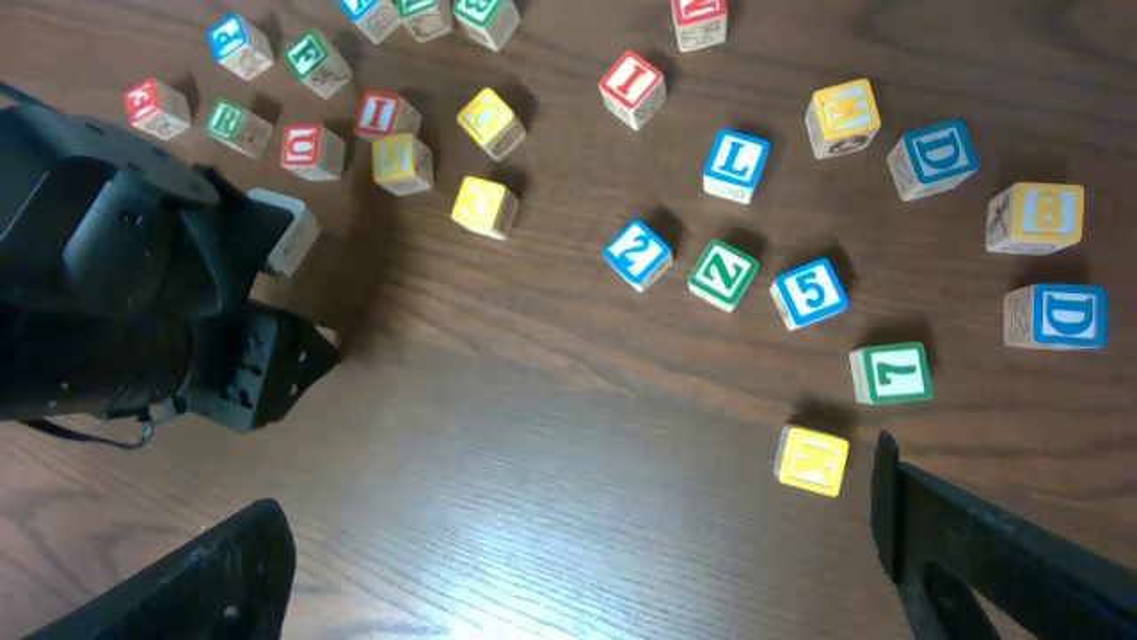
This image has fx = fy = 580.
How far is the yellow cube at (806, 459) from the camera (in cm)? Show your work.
True size ≈ 3.3 cm
Endpoints: (779, 452), (844, 469)
Apparent size = √((844 − 779)² + (469 − 452)²) = 67 px
Depth = focal length × true size / apparent size = 580 × 3.3 / 67 = 28.6 cm
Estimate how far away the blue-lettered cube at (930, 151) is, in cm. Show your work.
True size ≈ 3.5 cm
Endpoints: (923, 130), (943, 190)
Apparent size = √((943 − 923)² + (190 − 130)²) = 63 px
Depth = focal length × true size / apparent size = 580 × 3.5 / 63 = 32.2 cm
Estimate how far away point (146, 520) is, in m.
0.438
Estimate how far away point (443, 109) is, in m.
0.415
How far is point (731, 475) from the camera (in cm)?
34.1
